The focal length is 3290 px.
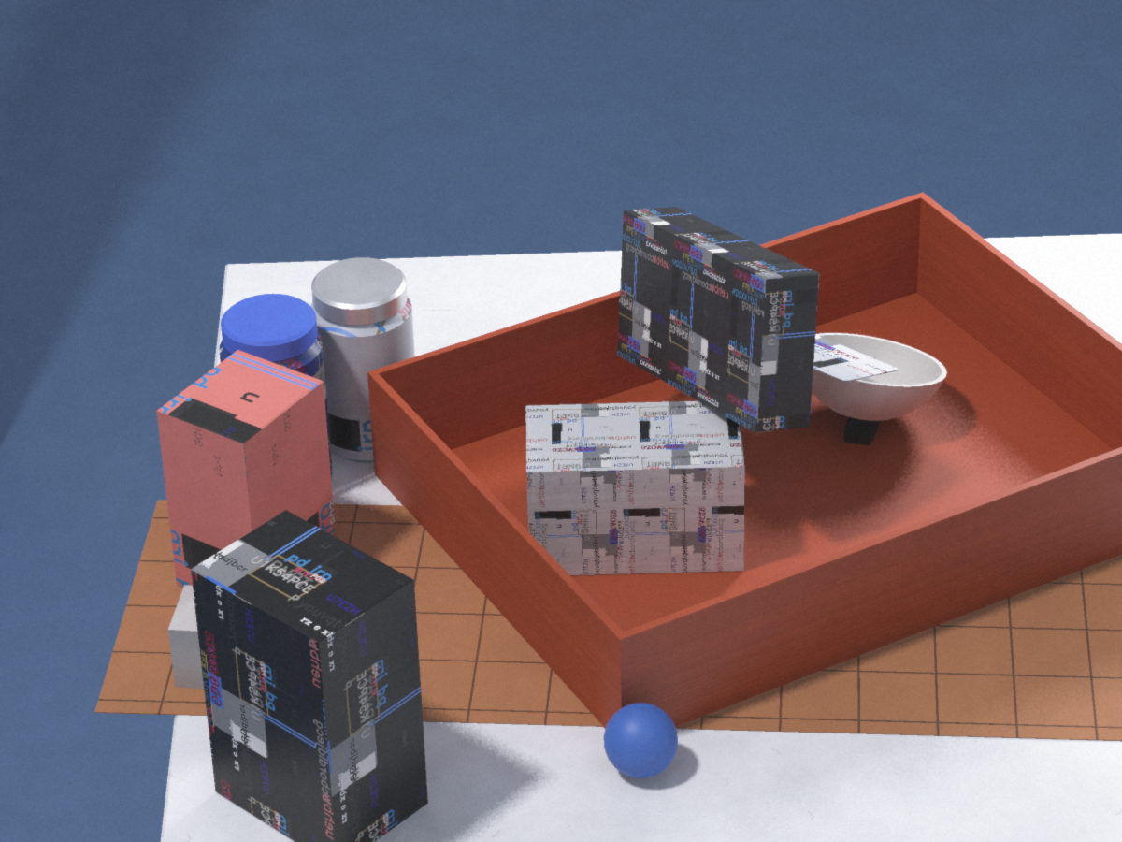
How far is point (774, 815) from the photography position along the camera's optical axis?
1.74 meters

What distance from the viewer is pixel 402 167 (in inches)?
149.58

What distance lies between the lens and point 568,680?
71.86 inches

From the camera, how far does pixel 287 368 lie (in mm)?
1877

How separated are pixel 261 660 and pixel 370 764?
8.3 centimetres

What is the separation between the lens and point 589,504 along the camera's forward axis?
1881 millimetres

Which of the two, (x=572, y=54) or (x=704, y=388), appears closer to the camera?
(x=704, y=388)

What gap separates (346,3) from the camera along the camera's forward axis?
13.595 feet

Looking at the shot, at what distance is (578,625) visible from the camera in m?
1.79

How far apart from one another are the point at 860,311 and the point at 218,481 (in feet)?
1.62

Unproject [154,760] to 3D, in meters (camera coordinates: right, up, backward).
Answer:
(-0.363, -0.303, -2.940)

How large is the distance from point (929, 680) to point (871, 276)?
0.38 metres

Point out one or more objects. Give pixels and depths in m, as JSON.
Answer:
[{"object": "bowl", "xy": [881, 388], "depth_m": 1.968}, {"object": "box", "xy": [718, 318], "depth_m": 1.885}]

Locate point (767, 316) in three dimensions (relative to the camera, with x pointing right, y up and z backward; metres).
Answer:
(0.115, 0.058, -1.838)

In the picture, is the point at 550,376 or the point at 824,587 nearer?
the point at 824,587

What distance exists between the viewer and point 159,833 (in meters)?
2.86

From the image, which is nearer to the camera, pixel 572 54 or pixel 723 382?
pixel 723 382

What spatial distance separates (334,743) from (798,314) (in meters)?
0.38
